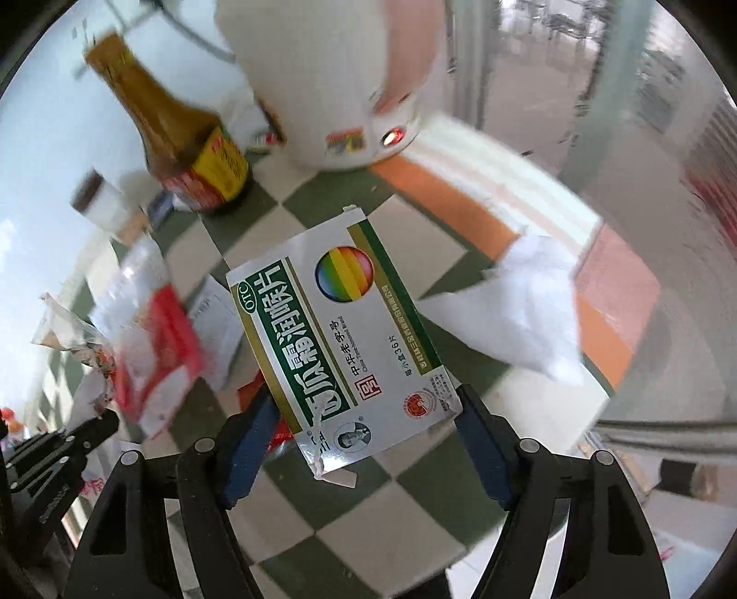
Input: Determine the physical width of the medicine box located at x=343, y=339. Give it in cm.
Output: It measures about 6.7 centimetres.
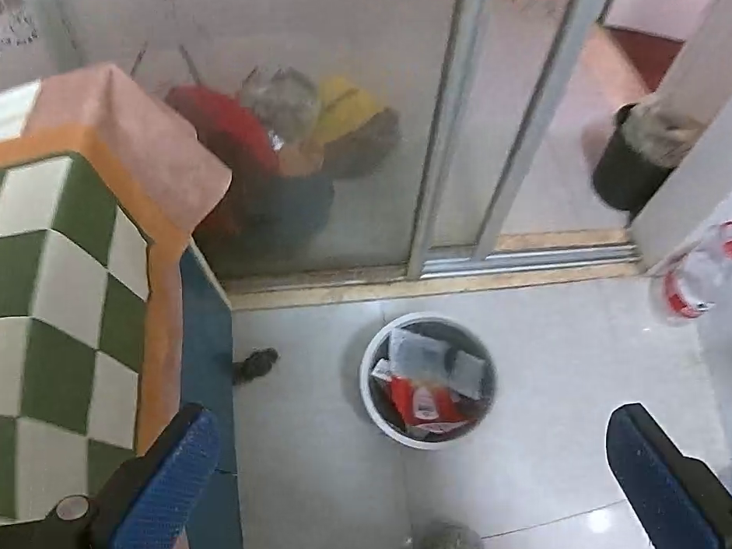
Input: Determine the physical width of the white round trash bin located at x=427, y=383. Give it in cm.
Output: It measures about 23.9 centimetres.
